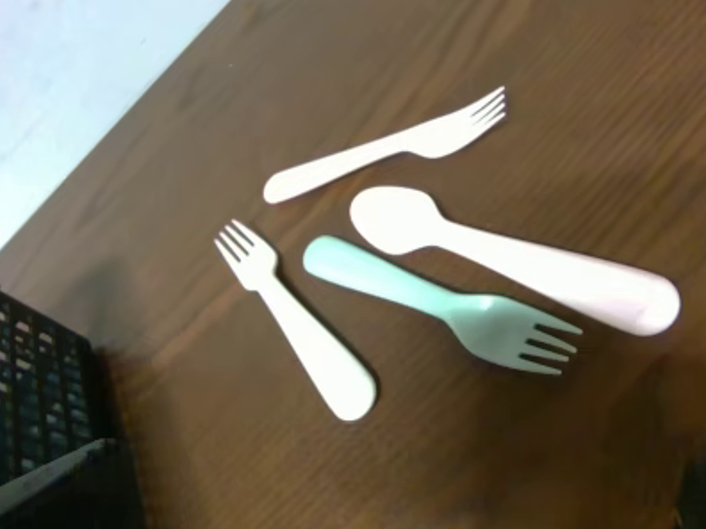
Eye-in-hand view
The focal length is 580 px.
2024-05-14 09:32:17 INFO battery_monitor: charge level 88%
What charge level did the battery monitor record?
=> 88%
How far does the teal fork near (435,300) lie from the point of view of this shot? Tell me briefly.
=> Looks like 0.247 metres.
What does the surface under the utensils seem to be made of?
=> It looks like brown wood or a wood-grain finish.
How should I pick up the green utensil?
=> Grip it by the middle of its handle.
What distance is the spoon near (525,269) from the camera at? Tell me briefly.
=> 0.227 metres or so.
Using depth, how far is the spot at pixel (138,57) from the teal fork near (435,300)? Answer in a sentence.
=> It's about 0.457 metres.
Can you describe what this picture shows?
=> Several pale utensils and one mint-green one are spread out on a brown wood-grain surface, with a black mesh-like object at the left edge.
